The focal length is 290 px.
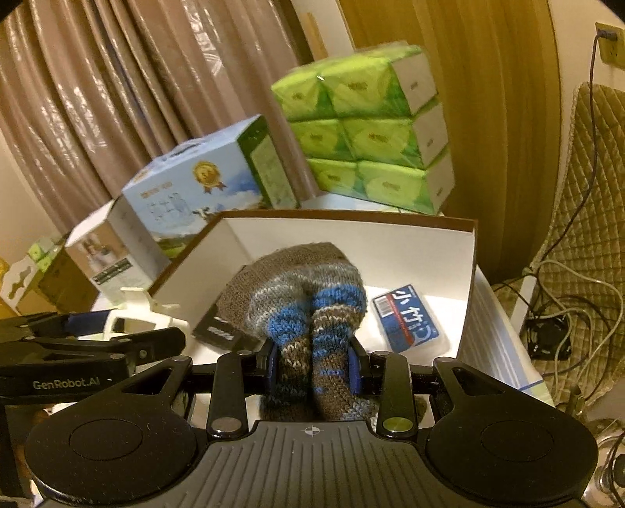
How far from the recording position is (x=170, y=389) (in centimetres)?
6.9

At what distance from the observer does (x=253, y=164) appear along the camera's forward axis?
0.406m

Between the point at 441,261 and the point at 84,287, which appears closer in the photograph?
the point at 441,261

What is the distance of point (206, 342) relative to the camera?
1.100 ft

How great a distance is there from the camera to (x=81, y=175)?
3.804 ft

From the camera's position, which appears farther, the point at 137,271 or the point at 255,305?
the point at 137,271

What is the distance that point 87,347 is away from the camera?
0.108m

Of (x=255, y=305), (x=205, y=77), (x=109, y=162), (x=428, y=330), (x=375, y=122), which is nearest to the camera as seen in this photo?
(x=255, y=305)

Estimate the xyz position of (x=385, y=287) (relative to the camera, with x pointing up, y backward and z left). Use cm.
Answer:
(-2.0, -35.3, -9.1)

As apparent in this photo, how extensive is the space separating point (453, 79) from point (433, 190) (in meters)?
0.257

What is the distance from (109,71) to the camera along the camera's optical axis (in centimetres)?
86.7

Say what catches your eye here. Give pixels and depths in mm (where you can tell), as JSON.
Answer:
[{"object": "blue tissue pack", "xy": [406, 318], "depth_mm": 282}, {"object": "box", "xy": [470, 266]}]

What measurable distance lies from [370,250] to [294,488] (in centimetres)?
29.3

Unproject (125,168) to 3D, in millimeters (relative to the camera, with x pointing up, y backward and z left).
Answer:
(535, -1231, 972)

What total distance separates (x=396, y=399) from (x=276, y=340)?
2.45 inches

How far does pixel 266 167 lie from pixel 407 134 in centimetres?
22.2

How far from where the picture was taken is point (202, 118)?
114.5 cm

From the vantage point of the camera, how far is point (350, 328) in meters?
0.122
